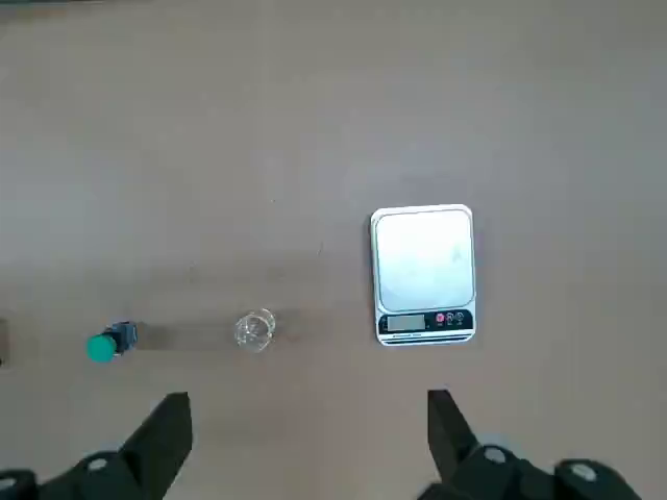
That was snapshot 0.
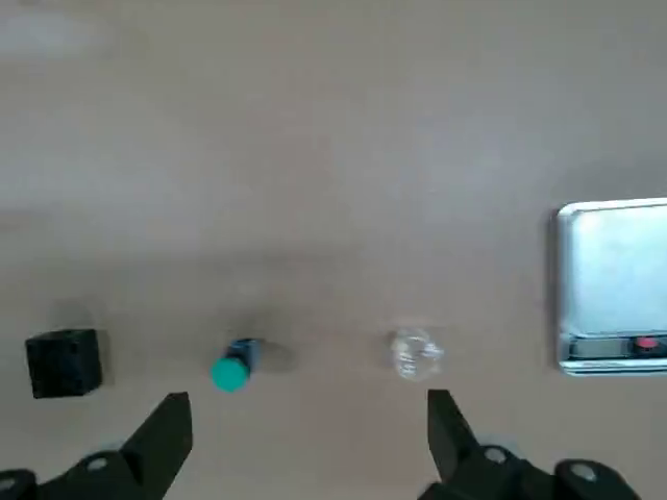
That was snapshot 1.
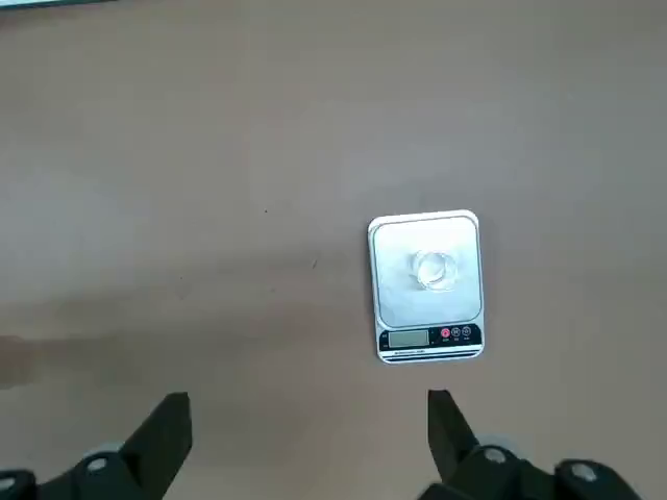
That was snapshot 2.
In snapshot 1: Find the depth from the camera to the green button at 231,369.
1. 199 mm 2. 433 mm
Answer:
2. 433 mm
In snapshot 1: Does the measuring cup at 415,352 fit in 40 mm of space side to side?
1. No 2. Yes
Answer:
1. No
